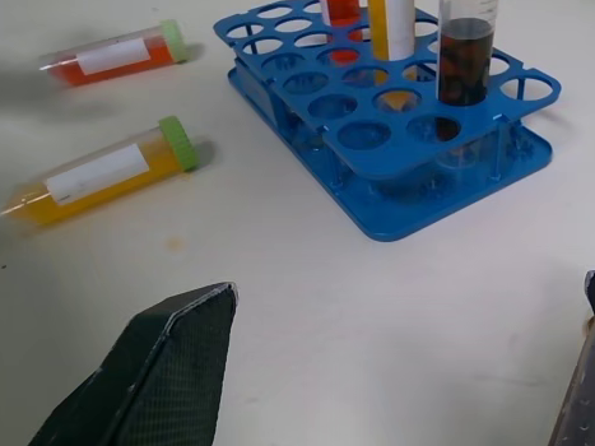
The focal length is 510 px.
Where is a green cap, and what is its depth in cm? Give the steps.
Pixel: (171, 126)
Edge pixels: (165, 117), (193, 169)
Apparent size = sqrt((193 - 165)^2 + (169 - 117)^2) = 59 px
Real size ≈ 3.9 cm
Depth = focal length * real size / apparent size = 510 * 3.9 / 59 = 33.7 cm
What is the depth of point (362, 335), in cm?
22.6
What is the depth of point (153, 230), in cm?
29.0
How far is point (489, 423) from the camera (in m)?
0.191
